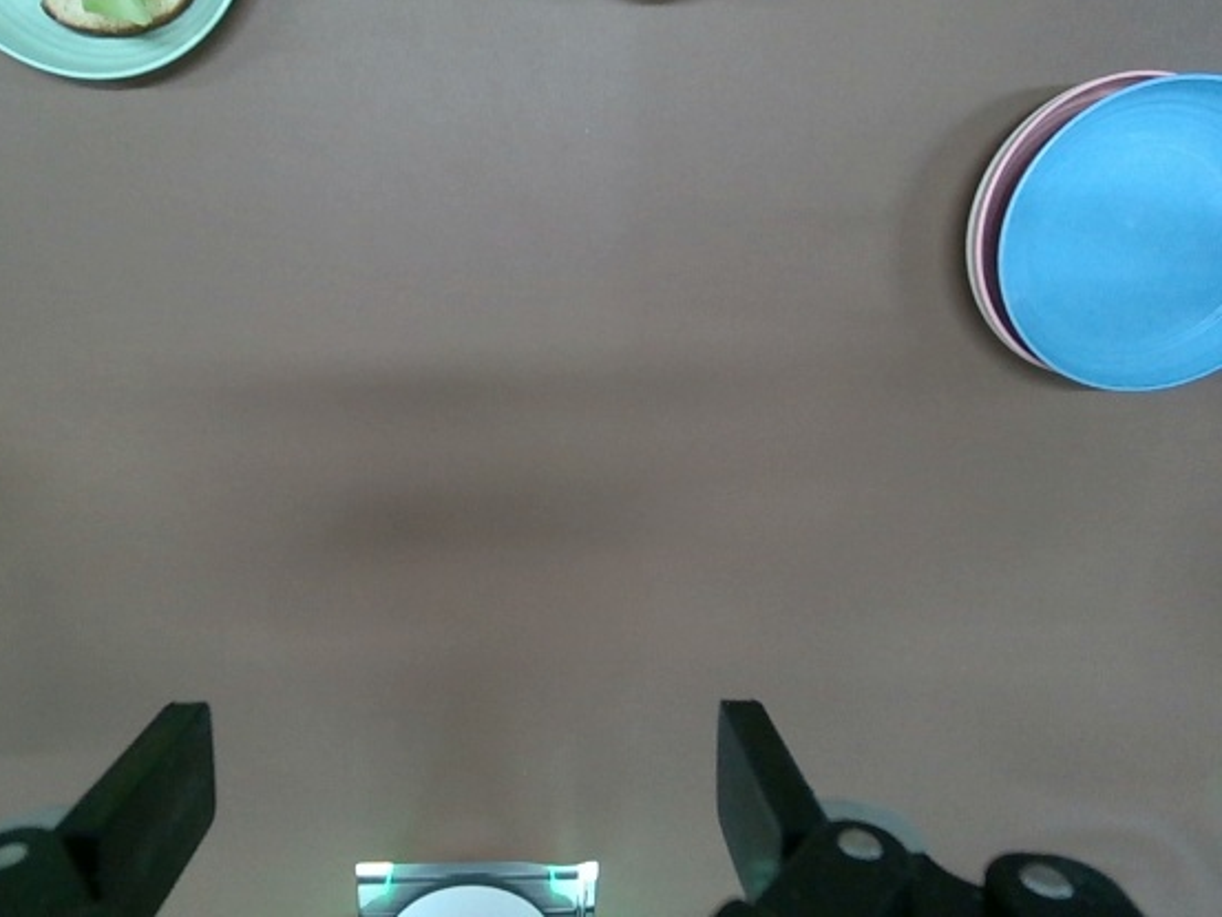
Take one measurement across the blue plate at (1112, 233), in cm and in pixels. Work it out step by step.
Physical span ≈ 19.2 cm
Edge pixels: (1110, 98), (1110, 387)
Apparent span = 387 − 98 = 289 px
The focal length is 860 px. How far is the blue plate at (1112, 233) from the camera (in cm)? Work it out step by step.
Distance from the camera = focal length × physical span / apparent span = 860 × 19.2 / 289 = 57.1 cm
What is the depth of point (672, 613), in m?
0.640
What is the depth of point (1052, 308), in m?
0.585
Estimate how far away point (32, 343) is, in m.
0.572
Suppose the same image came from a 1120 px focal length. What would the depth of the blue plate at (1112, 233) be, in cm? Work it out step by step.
Distance from the camera = focal length × physical span / apparent span = 1120 × 19.2 / 289 = 74.4 cm
